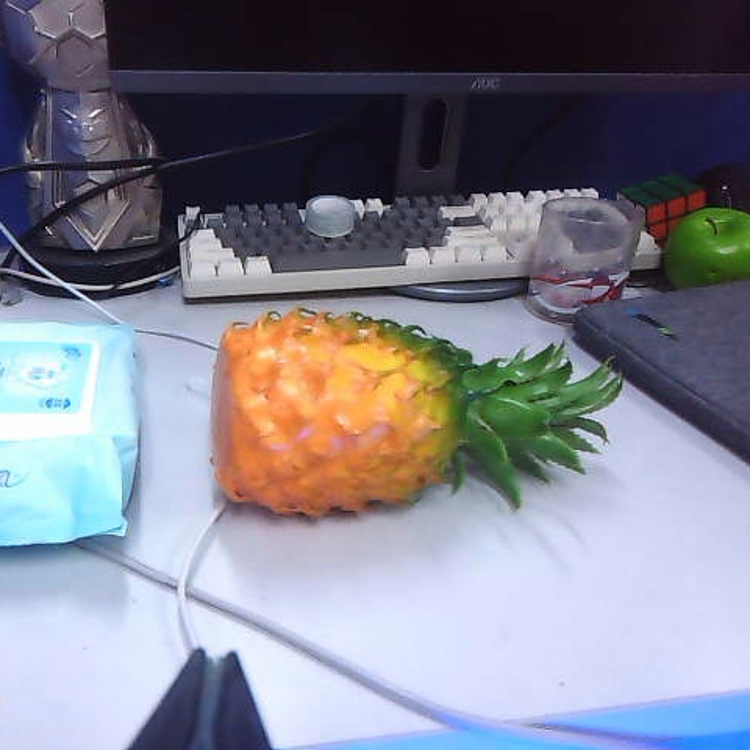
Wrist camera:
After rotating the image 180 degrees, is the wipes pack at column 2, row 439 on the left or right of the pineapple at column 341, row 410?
Right.

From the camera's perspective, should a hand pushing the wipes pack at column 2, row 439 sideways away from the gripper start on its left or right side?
Right.

